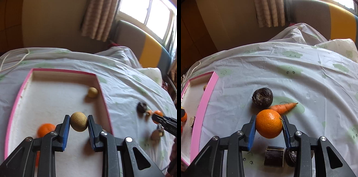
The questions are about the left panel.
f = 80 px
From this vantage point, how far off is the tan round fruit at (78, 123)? 10.3 cm
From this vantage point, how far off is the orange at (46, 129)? 10.2 cm
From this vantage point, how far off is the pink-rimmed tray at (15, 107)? 11.3 cm
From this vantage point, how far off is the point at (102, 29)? 77.7 cm
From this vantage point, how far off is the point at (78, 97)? 20.6 cm
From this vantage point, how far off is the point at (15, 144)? 8.4 cm
